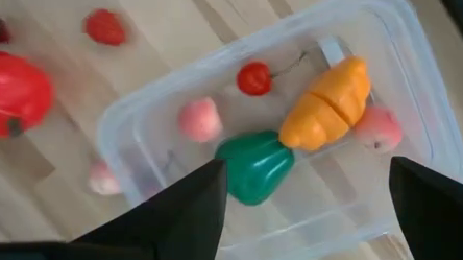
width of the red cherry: 0.024 m
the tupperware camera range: 0.272 m
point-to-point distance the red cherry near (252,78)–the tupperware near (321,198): 0.115 m
